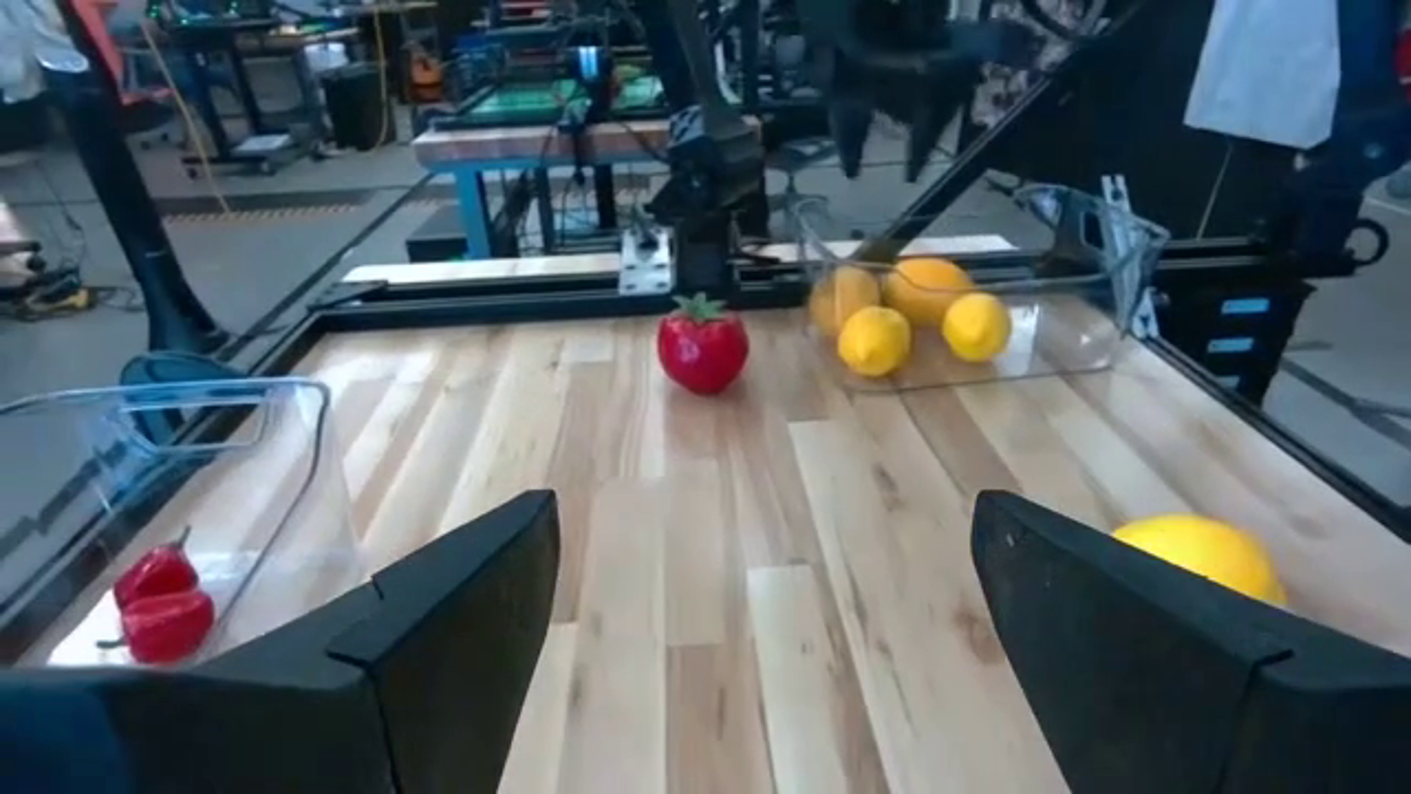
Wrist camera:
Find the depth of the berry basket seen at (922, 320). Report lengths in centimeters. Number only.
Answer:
59.1
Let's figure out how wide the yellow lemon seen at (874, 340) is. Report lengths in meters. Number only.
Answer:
0.053
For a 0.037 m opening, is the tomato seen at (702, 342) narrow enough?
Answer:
No.
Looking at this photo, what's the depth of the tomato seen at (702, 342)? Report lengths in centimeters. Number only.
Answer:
51.8
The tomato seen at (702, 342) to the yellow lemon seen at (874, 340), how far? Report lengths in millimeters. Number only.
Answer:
129
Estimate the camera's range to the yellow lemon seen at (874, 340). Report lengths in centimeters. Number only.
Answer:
53.4
